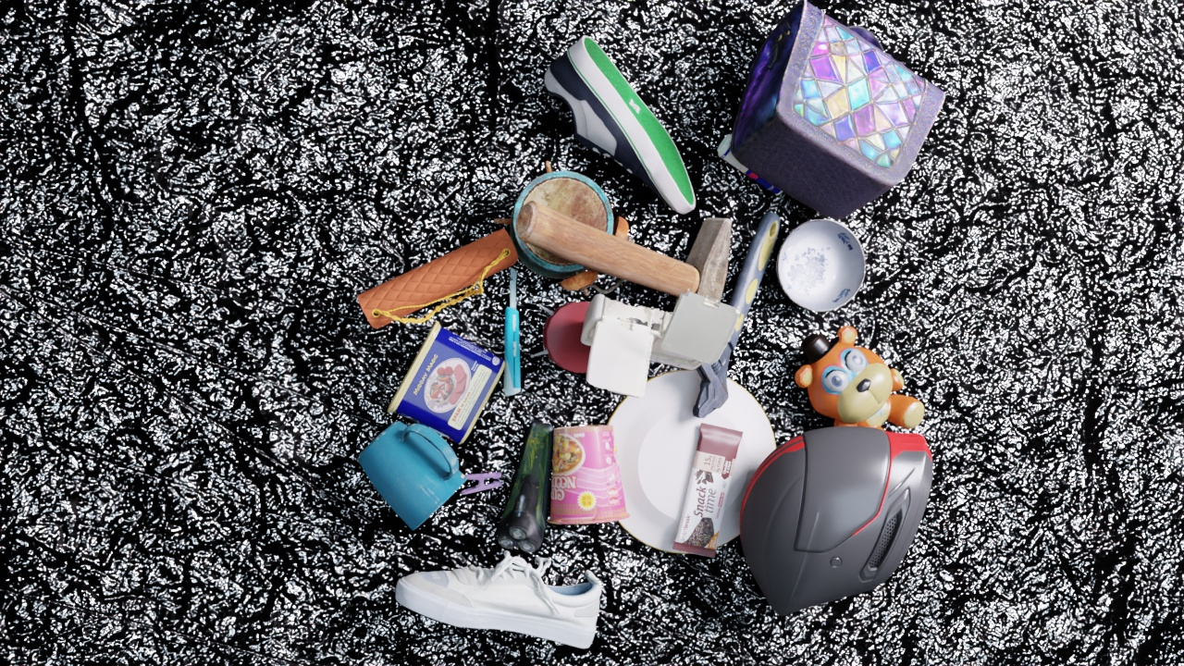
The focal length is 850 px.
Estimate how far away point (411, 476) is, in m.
0.91
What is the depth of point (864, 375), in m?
1.00
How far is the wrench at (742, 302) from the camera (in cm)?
103.4
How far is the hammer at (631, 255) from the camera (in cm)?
94.8
